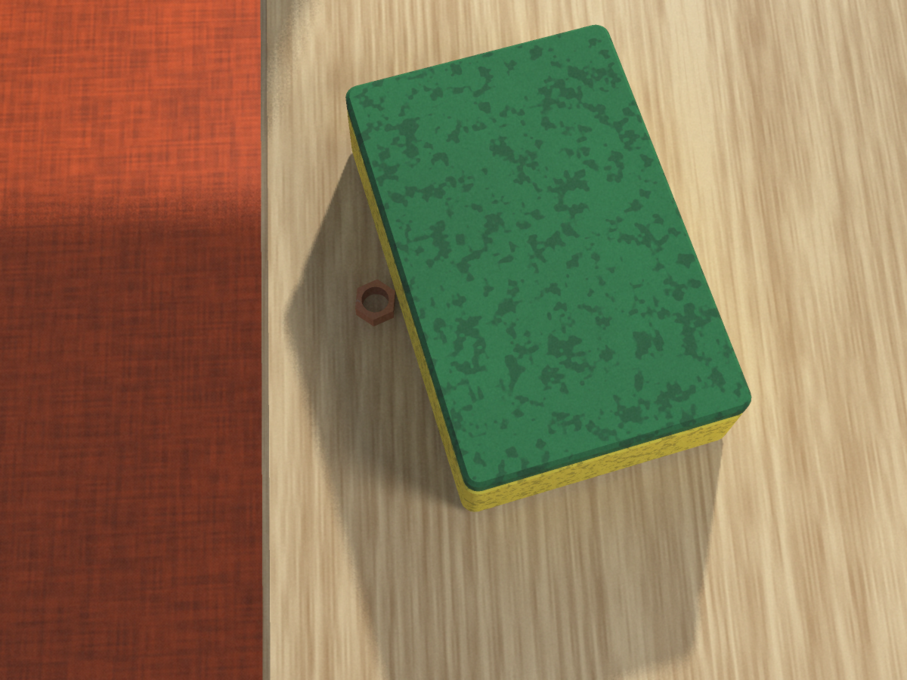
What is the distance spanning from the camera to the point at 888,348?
0.337 metres

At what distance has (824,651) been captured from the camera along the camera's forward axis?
0.312 meters

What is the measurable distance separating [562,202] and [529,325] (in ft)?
0.107

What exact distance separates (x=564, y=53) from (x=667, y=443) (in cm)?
10.0

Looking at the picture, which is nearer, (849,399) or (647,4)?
(849,399)

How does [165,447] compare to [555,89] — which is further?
[165,447]

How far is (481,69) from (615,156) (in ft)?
0.132

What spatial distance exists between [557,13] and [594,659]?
176 mm

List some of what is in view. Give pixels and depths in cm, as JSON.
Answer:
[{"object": "nut", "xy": [373, 290], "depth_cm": 33.7}]

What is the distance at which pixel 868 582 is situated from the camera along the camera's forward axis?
31.7cm

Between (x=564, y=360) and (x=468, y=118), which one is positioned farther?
(x=468, y=118)

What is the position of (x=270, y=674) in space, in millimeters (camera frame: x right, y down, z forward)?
(-43, 78, 308)

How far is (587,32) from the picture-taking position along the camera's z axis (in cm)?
33.2

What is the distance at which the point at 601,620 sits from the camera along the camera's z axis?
313 millimetres

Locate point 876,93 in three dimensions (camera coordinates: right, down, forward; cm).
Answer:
(11.6, -6.8, 36.1)

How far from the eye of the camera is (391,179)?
0.318 m

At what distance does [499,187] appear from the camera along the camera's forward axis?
318mm

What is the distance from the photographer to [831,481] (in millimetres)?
325
